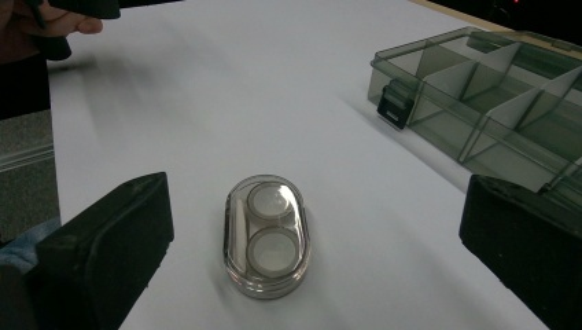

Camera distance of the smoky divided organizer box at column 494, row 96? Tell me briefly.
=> About 22.9 centimeters.
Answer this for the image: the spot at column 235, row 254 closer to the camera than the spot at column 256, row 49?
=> Yes.
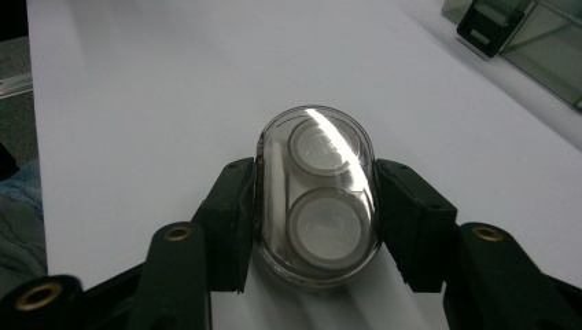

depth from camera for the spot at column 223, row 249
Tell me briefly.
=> Maybe 6.9 centimeters.
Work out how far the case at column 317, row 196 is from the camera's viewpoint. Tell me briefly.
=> Close to 8.0 centimeters.
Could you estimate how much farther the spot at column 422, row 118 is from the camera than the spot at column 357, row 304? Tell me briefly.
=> Looks like 4.5 centimeters.
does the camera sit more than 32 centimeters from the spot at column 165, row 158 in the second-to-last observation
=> No.
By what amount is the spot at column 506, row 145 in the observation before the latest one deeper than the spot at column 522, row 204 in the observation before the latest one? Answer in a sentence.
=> The spot at column 506, row 145 in the observation before the latest one is 10.3 centimeters farther back.
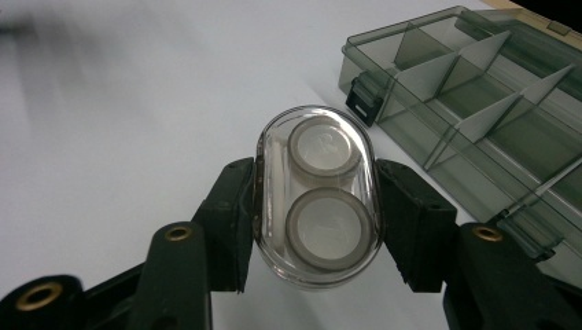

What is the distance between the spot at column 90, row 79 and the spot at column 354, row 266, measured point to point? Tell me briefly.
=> Somewhere around 24.8 centimeters.
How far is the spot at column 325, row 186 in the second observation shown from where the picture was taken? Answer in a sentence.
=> It's roughly 8.2 centimeters from the lens.
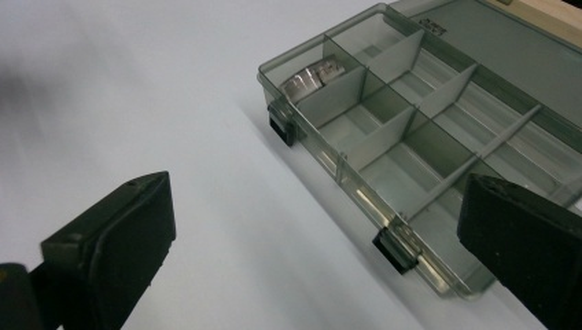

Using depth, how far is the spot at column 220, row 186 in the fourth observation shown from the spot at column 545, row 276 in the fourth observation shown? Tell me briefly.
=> Looks like 19.0 centimeters.
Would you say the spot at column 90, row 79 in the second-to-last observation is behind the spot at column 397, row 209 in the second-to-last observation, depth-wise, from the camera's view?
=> Yes.
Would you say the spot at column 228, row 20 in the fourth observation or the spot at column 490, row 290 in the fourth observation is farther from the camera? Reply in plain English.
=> Probably the spot at column 228, row 20 in the fourth observation.
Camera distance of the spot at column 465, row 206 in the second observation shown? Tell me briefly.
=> Close to 11.9 centimeters.
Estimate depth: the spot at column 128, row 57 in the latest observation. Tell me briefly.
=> Roughly 30.0 centimeters from the viewpoint.
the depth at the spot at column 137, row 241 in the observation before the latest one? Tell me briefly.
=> Depth: 15.4 centimeters.
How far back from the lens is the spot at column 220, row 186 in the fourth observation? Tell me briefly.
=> Estimated at 22.2 centimeters.
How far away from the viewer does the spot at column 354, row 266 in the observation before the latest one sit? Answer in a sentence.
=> I'd say 7.1 centimeters.
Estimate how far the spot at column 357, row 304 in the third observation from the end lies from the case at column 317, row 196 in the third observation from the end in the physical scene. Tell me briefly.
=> Somewhere around 4.5 centimeters.
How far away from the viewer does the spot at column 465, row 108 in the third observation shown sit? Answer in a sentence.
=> The depth is 21.9 centimeters.
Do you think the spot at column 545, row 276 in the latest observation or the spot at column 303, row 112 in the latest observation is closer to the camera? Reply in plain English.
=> Closer: the spot at column 545, row 276 in the latest observation
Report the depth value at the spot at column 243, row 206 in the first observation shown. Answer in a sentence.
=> It's about 15.5 centimeters away.
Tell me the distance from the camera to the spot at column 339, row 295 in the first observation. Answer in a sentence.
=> It's about 14.2 centimeters away.
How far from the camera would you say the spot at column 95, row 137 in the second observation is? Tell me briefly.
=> Somewhere near 13.7 centimeters.
